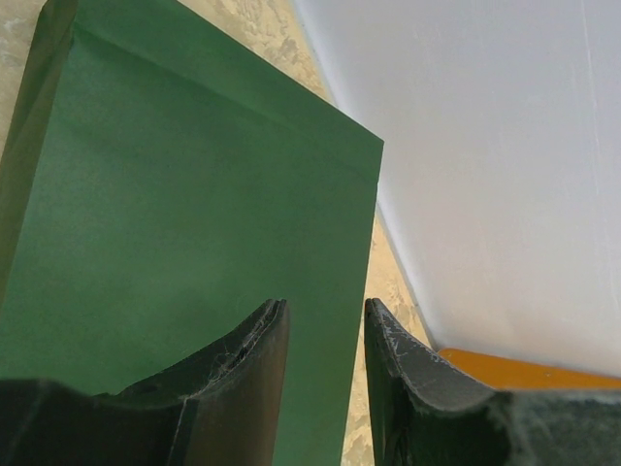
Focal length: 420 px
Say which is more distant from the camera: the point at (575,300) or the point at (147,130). The point at (575,300)
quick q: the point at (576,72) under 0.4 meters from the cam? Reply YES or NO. YES
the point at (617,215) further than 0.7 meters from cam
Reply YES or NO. NO
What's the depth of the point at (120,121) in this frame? 0.206 meters
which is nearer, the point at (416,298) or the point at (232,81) The point at (232,81)
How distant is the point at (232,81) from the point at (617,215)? 0.344 meters
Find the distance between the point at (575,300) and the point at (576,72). 0.248 meters
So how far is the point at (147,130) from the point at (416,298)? 0.447 meters
